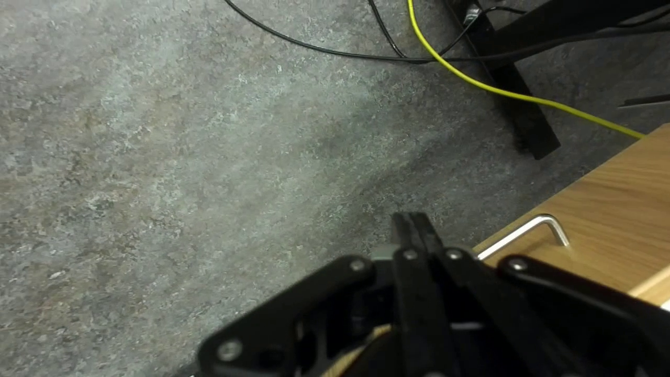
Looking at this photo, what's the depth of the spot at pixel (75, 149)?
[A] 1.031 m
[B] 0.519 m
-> A
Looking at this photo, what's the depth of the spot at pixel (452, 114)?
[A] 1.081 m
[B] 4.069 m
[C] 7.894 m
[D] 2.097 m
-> A
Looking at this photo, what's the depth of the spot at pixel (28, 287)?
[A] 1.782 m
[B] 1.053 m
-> B
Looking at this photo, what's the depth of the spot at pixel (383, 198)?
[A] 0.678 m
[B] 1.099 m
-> B
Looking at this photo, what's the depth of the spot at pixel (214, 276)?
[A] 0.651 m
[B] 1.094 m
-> B
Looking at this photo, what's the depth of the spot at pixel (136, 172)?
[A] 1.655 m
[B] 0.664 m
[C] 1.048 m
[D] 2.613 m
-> C
